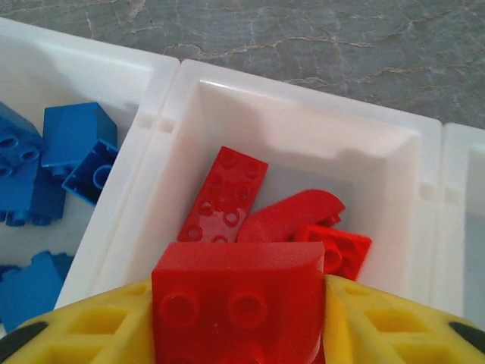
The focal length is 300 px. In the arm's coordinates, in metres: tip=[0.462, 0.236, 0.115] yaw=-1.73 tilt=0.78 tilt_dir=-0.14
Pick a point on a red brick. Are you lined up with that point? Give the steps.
Red brick: pixel (239, 292)
Going straight down, the gripper lands at: (246, 291)
Error right in the image ≈ -0.002 m
Error up in the image ≈ 0.001 m
Image right, in the arm's axes = (cos(yaw), sin(yaw)) = (cos(-1.73), sin(-1.73)) = (-0.159, -0.987)
Image up, in the arm's axes = (-sin(yaw), cos(yaw)) = (0.987, -0.159)
Move = error right · image right + error up · image up = -0.002 · (-0.159, -0.987) + 0.001 · (0.987, -0.159) = (0.001, 0.002) m
Goal = tip + move = (0.462, 0.236) + (0.001, 0.002) = (0.463, 0.238) m
Length of the move = √(0.001² + 0.002²) = 0.002 m
Lined up (within 0.02 m)? 0.002 < 0.02, so yes
